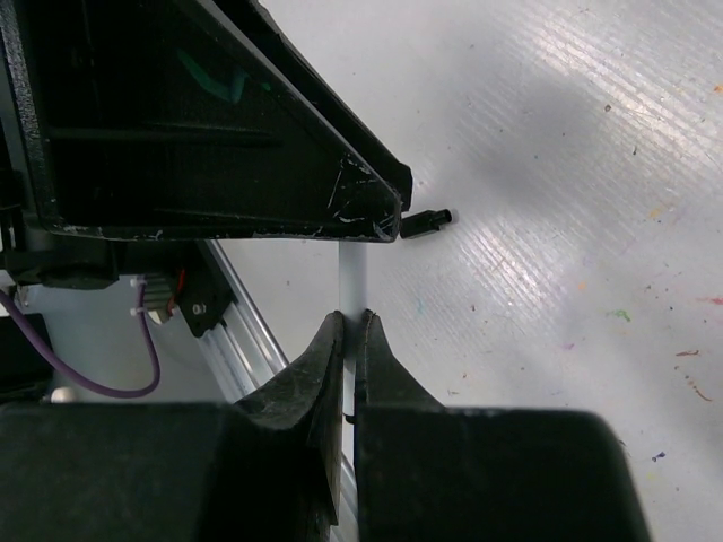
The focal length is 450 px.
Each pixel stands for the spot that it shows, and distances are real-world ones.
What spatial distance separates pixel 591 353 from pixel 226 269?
312mm

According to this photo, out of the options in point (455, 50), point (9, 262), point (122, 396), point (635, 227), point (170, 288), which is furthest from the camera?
point (122, 396)

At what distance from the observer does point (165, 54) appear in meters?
0.10

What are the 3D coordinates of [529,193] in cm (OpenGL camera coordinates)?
(8.7, 4.1, -24.3)

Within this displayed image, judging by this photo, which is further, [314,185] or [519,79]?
[519,79]

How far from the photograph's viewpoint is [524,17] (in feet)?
0.79

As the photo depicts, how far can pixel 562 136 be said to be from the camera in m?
0.23

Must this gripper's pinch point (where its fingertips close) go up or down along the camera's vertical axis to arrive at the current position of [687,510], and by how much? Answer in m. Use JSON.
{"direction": "down", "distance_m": 0.094}

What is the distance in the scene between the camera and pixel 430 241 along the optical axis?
0.28m

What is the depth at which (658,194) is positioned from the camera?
207mm

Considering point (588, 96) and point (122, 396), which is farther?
point (122, 396)

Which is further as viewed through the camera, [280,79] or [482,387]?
[482,387]

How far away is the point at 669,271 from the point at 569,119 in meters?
0.09

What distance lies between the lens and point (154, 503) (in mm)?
30

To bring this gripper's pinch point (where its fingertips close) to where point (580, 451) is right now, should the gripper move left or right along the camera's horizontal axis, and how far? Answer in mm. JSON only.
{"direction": "right", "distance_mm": 21}

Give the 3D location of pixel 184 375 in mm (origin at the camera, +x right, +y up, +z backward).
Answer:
(-196, -113, -467)

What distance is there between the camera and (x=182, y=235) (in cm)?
11.0

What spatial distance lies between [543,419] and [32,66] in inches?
4.41

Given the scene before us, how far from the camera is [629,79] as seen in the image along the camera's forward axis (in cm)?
21.2

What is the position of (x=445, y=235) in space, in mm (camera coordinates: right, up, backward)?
(47, 21, -275)

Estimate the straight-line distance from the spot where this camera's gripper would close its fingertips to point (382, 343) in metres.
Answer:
0.04

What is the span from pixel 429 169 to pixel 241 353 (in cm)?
24.3

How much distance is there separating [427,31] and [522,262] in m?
0.16

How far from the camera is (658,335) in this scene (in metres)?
0.21

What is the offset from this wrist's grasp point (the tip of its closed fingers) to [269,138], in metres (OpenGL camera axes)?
(-0.019, 0.049, 0.044)

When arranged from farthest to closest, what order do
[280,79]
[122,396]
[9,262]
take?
[122,396]
[9,262]
[280,79]

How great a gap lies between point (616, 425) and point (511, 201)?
0.13m
